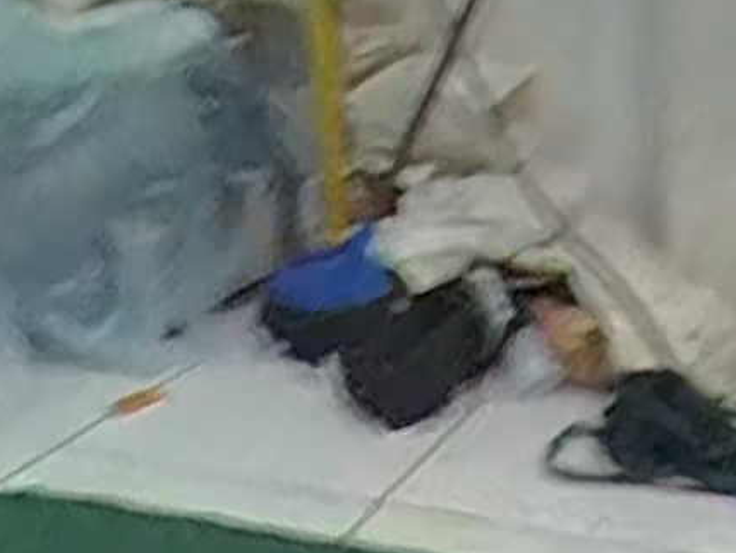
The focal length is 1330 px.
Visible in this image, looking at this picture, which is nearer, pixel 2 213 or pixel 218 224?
pixel 2 213

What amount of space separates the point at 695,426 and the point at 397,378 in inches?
13.79

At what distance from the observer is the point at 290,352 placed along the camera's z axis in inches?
65.14

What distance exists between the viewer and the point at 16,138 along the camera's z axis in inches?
59.76

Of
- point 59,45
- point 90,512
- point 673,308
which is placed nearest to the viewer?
point 90,512

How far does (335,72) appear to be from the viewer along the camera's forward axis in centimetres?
170.3

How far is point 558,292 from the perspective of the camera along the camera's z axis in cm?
152.0

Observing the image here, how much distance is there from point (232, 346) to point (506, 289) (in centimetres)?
35.8

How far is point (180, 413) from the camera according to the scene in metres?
1.67

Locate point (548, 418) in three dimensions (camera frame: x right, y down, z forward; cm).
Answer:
(19.5, 15.3, 145.4)

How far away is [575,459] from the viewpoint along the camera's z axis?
1386mm

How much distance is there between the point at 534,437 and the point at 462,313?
0.17 metres

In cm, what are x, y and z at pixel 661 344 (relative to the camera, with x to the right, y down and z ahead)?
(32.2, 7.4, 147.4)

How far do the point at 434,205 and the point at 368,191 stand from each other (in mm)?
94

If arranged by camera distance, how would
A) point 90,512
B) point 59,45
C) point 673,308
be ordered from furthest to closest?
point 59,45, point 673,308, point 90,512

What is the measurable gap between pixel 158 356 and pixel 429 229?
382mm

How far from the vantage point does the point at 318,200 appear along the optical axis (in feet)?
5.90

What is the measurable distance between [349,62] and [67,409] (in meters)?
0.56

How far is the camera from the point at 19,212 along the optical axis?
61.84 inches

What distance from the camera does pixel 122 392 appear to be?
165.5 centimetres

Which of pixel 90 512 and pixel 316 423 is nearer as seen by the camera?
pixel 90 512

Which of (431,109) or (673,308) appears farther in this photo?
(431,109)

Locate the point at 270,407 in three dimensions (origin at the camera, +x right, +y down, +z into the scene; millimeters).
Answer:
(-119, 160, 1629)
